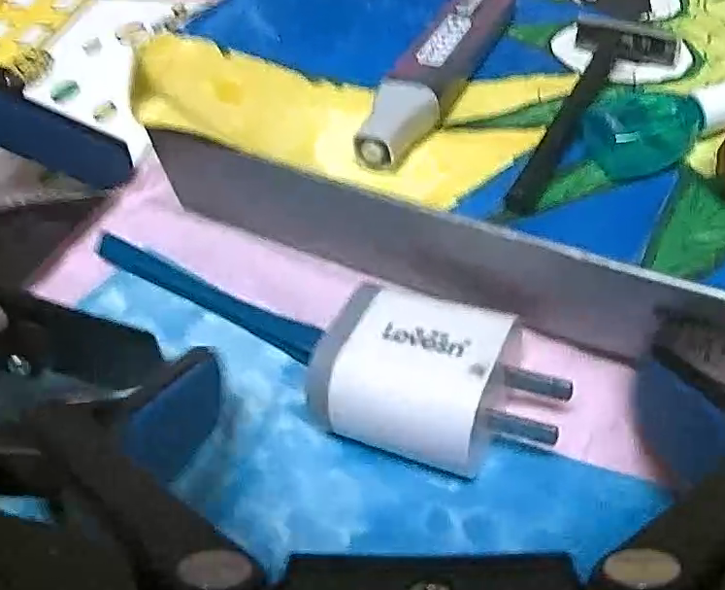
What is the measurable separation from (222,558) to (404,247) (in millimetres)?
126

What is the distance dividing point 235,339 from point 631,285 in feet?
0.343

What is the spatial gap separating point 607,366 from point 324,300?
0.078m

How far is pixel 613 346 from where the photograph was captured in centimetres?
16.3

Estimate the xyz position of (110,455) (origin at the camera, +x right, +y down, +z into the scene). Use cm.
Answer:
(-3.0, 2.0, 8.2)

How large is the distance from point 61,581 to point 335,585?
0.080 feet

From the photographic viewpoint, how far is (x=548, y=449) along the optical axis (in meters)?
0.155

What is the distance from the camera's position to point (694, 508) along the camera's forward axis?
0.067 m

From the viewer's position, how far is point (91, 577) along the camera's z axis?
58mm

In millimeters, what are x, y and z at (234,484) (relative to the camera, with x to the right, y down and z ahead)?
(-30, 44, 161)

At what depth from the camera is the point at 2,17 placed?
0.345 metres

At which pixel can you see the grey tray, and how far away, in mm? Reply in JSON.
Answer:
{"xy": [399, 237], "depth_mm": 179}

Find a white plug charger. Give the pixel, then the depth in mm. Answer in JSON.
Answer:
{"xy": [414, 377], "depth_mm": 144}

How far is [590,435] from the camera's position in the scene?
15.6 centimetres

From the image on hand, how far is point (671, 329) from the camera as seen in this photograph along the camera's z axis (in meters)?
0.147

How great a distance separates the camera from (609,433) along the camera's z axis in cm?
15.6
